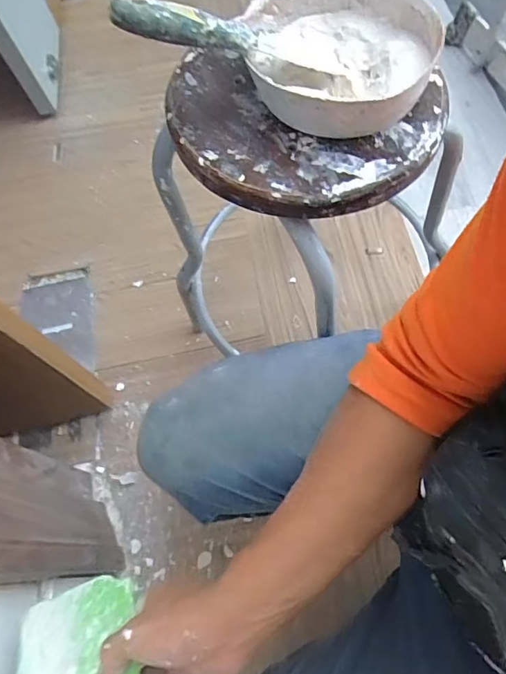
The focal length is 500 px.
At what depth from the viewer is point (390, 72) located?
41.6 centimetres

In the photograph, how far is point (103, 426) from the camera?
33.70 inches

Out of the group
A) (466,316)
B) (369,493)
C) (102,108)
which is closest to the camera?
(466,316)

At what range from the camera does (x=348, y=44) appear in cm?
45.1

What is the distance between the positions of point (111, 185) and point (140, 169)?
0.223 feet

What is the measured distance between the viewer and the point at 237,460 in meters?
0.483

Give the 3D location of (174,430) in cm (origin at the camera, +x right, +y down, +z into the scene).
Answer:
(-7.1, 8.7, 49.9)

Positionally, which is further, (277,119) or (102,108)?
(102,108)

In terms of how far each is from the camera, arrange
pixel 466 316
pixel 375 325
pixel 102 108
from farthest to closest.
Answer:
pixel 102 108
pixel 375 325
pixel 466 316

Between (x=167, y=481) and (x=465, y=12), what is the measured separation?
1.140 meters

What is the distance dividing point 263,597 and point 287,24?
0.489 meters

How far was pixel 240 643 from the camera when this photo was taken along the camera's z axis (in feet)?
1.228

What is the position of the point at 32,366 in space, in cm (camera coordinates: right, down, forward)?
(-26.4, 3.4, 66.2)

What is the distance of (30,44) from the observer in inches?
41.20

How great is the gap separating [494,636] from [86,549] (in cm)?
53.5

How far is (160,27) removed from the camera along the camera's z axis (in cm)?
37.1

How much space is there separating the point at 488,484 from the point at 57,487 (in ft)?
2.037

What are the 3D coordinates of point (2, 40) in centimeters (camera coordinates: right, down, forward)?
(-46.2, -56.0, 98.4)

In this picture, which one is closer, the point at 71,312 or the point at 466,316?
the point at 466,316

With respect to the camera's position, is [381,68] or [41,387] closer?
[381,68]

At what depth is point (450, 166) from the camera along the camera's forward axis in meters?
0.537

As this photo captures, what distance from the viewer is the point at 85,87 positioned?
1167mm

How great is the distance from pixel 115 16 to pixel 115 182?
2.342ft
